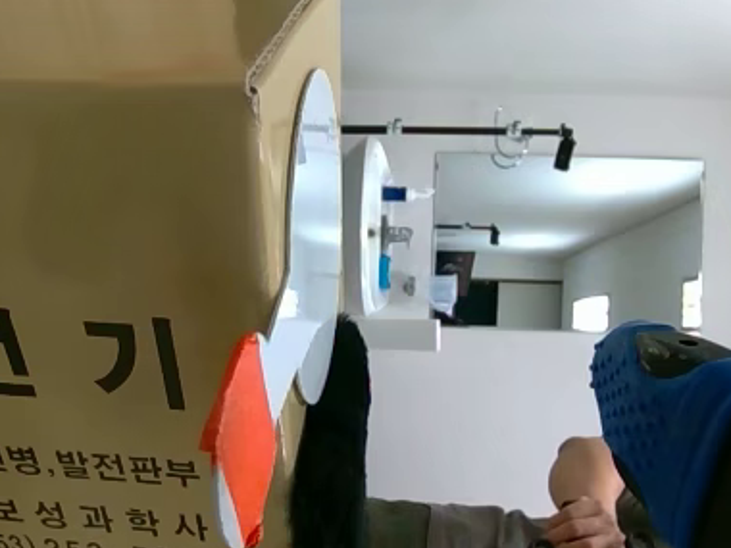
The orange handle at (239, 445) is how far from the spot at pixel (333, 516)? 0.06m
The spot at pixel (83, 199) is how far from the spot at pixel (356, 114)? 2.46m
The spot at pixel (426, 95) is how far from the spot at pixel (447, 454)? 1.18m
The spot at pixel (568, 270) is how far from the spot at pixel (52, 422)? 2.89m
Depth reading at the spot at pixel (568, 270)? 2.91m
